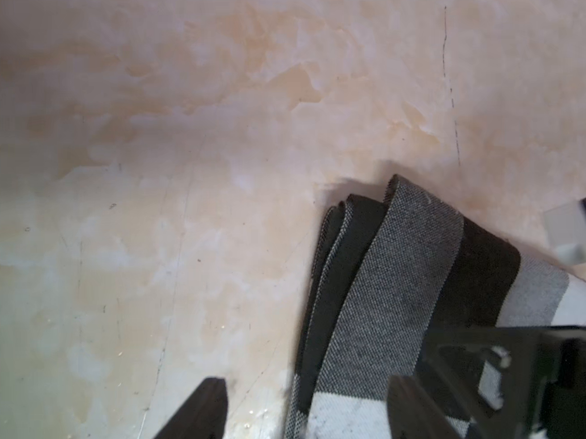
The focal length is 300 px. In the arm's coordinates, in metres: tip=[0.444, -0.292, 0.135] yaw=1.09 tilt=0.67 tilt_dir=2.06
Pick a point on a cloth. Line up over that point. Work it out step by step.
Cloth: at (415, 271)
Going straight down, the gripper lands at: (232, 314)
Error right in the image ≈ 0.140 m
Error up in the image ≈ 0.023 m
Image right, in the arm's axes = (cos(yaw), sin(yaw)) = (cos(1.09), sin(1.09)) = (0.462, 0.887)
Image up, in the arm's axes = (-sin(yaw), cos(yaw)) = (-0.887, 0.462)
Move = error right * image right + error up * image up = 0.140 * (0.462, 0.887) + 0.023 * (-0.887, 0.462) = (0.044, 0.135) m
New position = tip + move = (0.444, -0.292) + (0.044, 0.135) = (0.488, -0.157) m
Length of the move = sqrt(0.044^2 + 0.135^2) = 0.142 m
Already lined up (within 0.02 m)? 0.142 >= 0.02, so no
